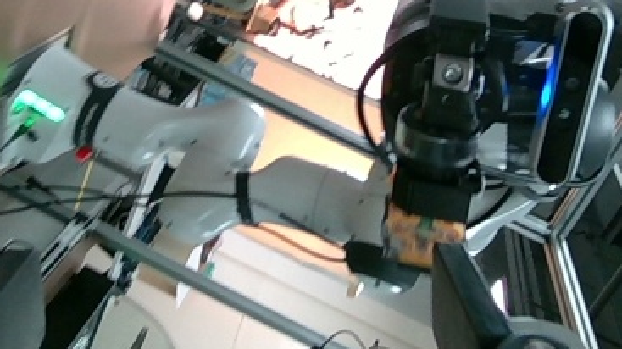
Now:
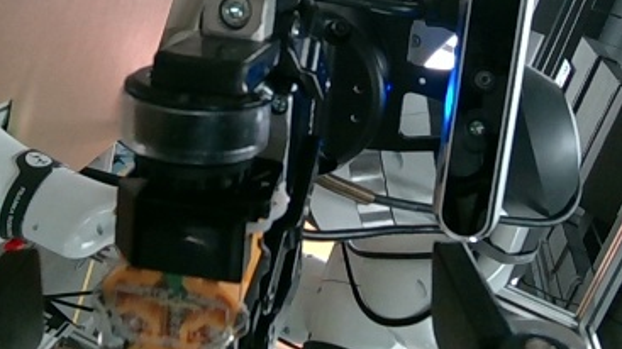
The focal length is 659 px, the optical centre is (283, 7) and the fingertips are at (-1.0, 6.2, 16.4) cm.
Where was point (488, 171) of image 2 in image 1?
[569, 146]
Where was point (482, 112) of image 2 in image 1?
[567, 103]
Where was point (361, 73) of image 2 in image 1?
[491, 80]
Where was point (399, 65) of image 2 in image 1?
[507, 66]
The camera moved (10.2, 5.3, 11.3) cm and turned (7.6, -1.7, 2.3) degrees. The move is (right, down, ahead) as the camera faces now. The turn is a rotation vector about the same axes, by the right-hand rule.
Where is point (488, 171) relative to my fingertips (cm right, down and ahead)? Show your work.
Same point in image 1: (569, 146)
Lens distortion: small
Without the rotation = (569, 146) rotated by (-7.6, 1.7, -2.3) degrees = (611, 230)
Disparity in x = 611 - 488 = 123 px
Pixels from centre = 611 - 283 = 328 px
Depth = (focal length · move right - pixels from centre · move ahead) / disparity = (659 · 10.2 - 328 · 11.3) / 123 = (6721.8 - 3706.4) / 123 = 3015.4 / 123 = 24.5 cm
Right of the camera = (x - centre x) · depth / focal length = (488 - 283) · 24.5 / 659 = 7.6 cm
Down from the camera = (y - centre y) · depth / focal length = (171 - 7) · 24.5 / 659 = 6.1 cm
Offset = (right, down, depth) - fingertips = (7.6, 6.1, 24.5) - (-1.0, 6.2, 16.4) = (8.6, -0.1, 8.1) cm
Between the fingers? no
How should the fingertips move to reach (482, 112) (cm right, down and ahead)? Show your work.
Same point in image 1: (567, 103)
Lens distortion: small
Without the rotation = (567, 103) rotated by (-7.6, 1.7, -2.3) degrees = (604, 184)
Disparity in x = 604 - 482 = 122 px
Pixels from centre = 604 - 283 = 321 px
Depth = (focal length · move right - pixels from centre · move ahead) / disparity = (659 · 10.2 - 321 · 11.3) / 122 = (6721.8 - 3627.3) / 122 = 3094.5 / 122 = 25.4 cm
Right of the camera = (x - centre x) · depth / focal length = (482 - 283) · 25.4 / 659 = 7.7 cm
Down from the camera = (y - centre y) · depth / focal length = (112 - 7) · 25.4 / 659 = 4.0 cm
Offset = (right, down, depth) - fingertips = (7.7, 4.0, 25.4) - (-1.0, 6.2, 16.4) = (8.7, -2.2, 9.0) cm
Between the fingers? no
